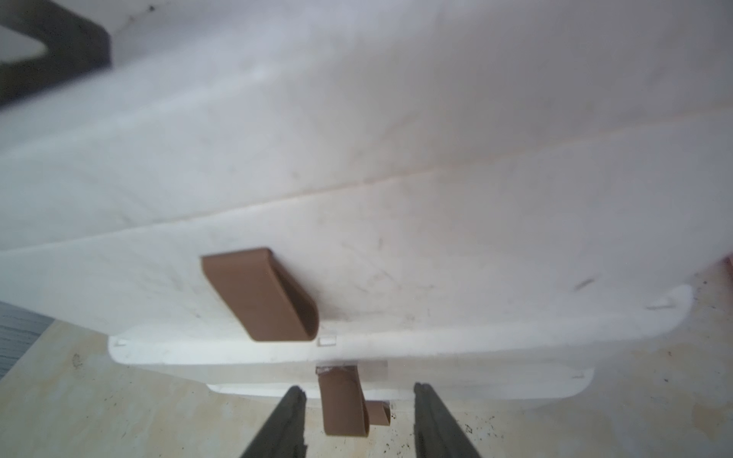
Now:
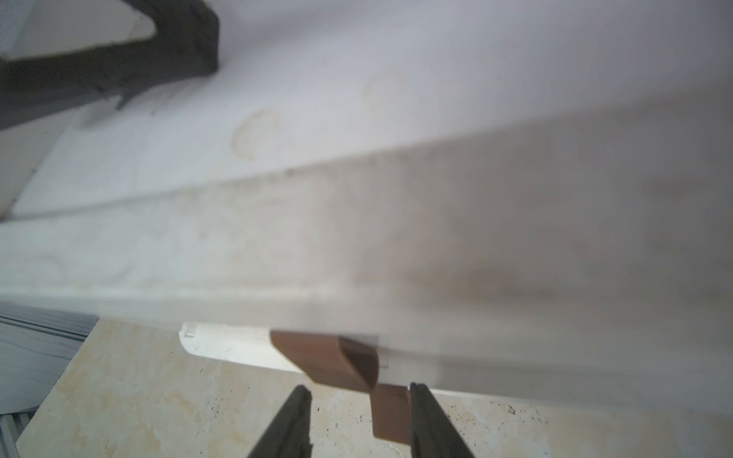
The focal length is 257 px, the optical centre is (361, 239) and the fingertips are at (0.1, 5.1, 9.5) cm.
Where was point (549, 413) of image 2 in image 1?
[503, 426]
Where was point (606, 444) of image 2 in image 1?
[558, 450]
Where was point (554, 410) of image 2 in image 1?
[507, 422]
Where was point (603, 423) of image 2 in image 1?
[552, 428]
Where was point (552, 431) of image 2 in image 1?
[508, 445]
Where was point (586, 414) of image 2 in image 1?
[536, 421]
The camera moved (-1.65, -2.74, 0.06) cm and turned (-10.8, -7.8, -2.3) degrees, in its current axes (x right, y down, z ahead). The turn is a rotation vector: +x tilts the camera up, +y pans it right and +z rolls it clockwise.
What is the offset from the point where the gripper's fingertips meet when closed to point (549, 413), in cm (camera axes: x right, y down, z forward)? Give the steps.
Same point in image 1: (503, 426)
Lens distortion: small
With the camera's turn undone = (503, 426) rotated by (10.8, 7.8, 2.3) degrees = (526, 377)
Parallax in y = 377 − 413 = -36 px
Pixels from centre = 377 − 239 = 138 px
Depth = (focal length × move down − pixels from centre × move ahead) ÷ parallax = (257 × (-2.74) − 138 × 0.06) ÷ (-36) = (-704.18 − 8.28) ÷ (-36) = -712.46 ÷ (-36) = 19.8 cm
Right of the camera ≈ 14.6 cm
Down from the camera ≈ 12.5 cm
Offset = (right, down, depth) − fingertips = (14.6, 12.5, 19.8) − (0.1, 5.1, 9.5) = (14.5, 7.4, 10.3) cm
If I closed now, would that point be between the fingertips? no
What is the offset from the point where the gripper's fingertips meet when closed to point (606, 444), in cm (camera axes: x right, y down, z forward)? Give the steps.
Same point in image 1: (558, 450)
Lens distortion: small
With the camera's turn undone = (558, 450) rotated by (10.8, 7.8, 2.3) degrees = (580, 404)
Parallax in y = 404 − 444 = -40 px
Pixels from centre = 404 − 239 = 165 px
Depth = (focal length × move down − pixels from centre × move ahead) ÷ parallax = (257 × (-2.74) − 165 × 0.06) ÷ (-40) = (-704.18 − 9.9) ÷ (-40) = -714.08 ÷ (-40) = 17.9 cm
Right of the camera ≈ 17.2 cm
Down from the camera ≈ 13.3 cm
Offset = (right, down, depth) − fingertips = (17.2, 13.3, 17.9) − (0.1, 5.1, 9.5) = (17.1, 8.2, 8.4) cm
If I closed now, would that point be between the fingertips? no
